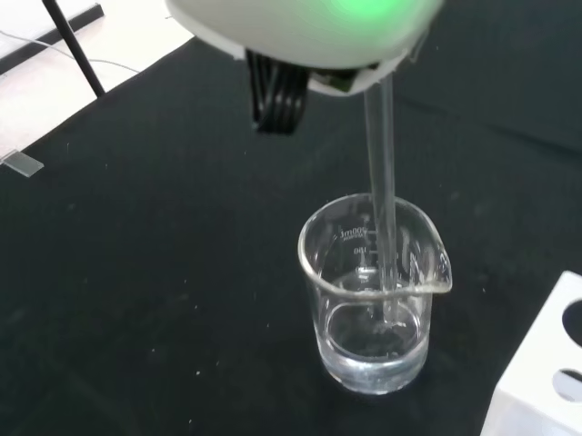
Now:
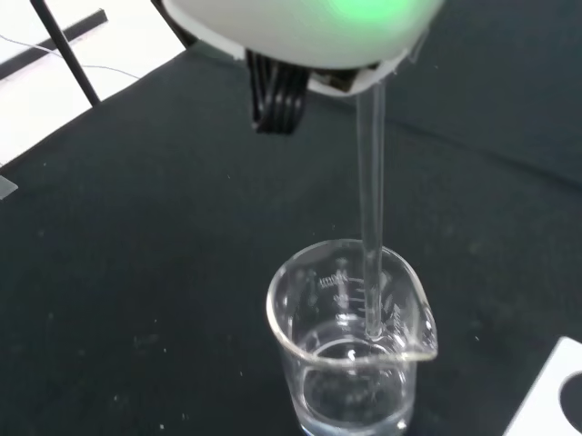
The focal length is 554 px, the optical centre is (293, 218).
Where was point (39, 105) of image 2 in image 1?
[39, 100]
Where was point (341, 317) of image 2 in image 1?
[360, 270]
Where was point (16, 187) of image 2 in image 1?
[43, 166]
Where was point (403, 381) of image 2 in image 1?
[418, 324]
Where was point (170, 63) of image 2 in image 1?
[182, 48]
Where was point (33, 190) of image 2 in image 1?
[59, 168]
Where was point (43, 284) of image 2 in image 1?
[76, 252]
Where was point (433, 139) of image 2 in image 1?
[437, 114]
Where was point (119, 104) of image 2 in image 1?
[136, 87]
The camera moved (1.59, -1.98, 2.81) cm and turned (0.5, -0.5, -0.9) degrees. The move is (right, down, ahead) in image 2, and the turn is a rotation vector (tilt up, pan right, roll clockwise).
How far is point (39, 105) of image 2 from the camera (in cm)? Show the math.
In image 1: (39, 100)
Lens distortion: small
Corrected for the turn = (39, 100) rotated by (-0.5, 0.5, 0.9) degrees = (47, 102)
Shift in x = 47 - 39 = 8 px, too small to triangulate
Depth ~ 196.1 cm
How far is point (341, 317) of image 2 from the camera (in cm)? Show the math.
In image 1: (360, 270)
Lens distortion: small
Corrected for the turn = (360, 270) rotated by (-0.5, 0.5, 0.9) degrees = (364, 276)
Shift in y = 276 - 317 = -41 px
Pixels from centre = 276 - 218 = 58 px
Depth = (focal length * move down - pixels from centre * move ahead) / shift = (554 * (-1.98) - 58 * 2.81) / (-41) = (-1096.92 - 162.98) / (-41) = -1259.9 / (-41) = 30.7 cm
